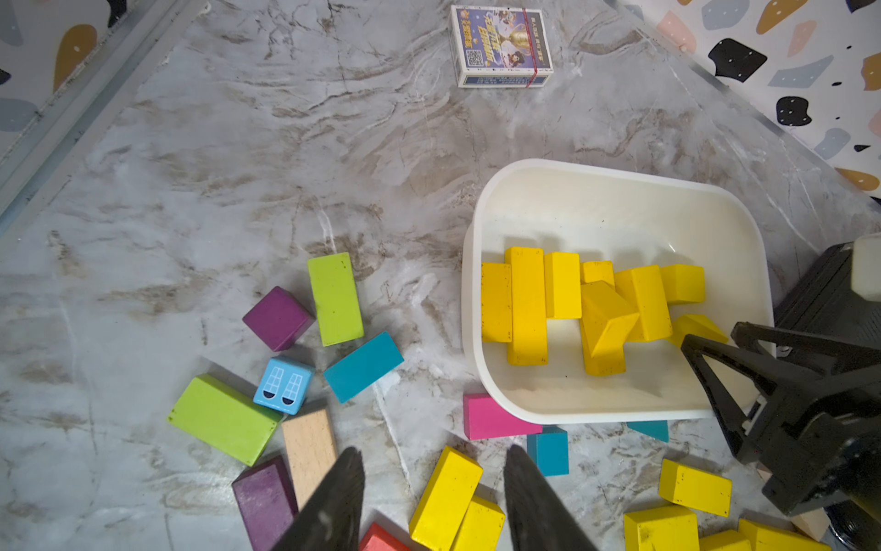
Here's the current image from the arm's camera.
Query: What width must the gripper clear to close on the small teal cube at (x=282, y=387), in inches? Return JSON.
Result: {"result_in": 1.1}
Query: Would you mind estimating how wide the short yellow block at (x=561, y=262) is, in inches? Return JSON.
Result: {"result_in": 1.1}
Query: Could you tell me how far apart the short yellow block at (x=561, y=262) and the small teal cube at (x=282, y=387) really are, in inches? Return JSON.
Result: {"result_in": 8.5}
